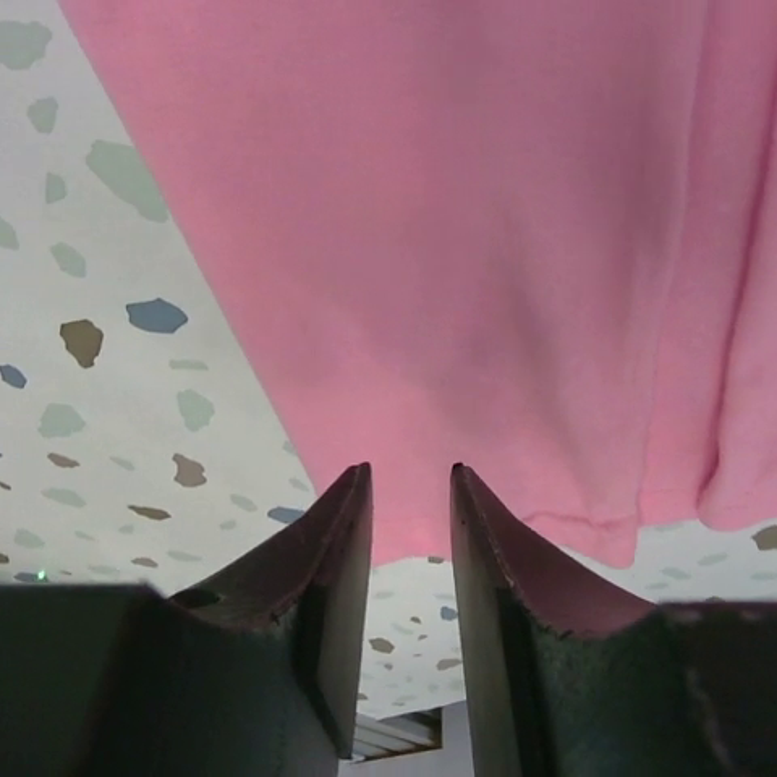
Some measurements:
<question>From fingertips to the pink fabric at pixel x=583, y=250, what's the distance? Answer in a sentence.</question>
<answer>The pink fabric at pixel x=583, y=250 is located 6.5 cm from the end effector's fingertips.</answer>
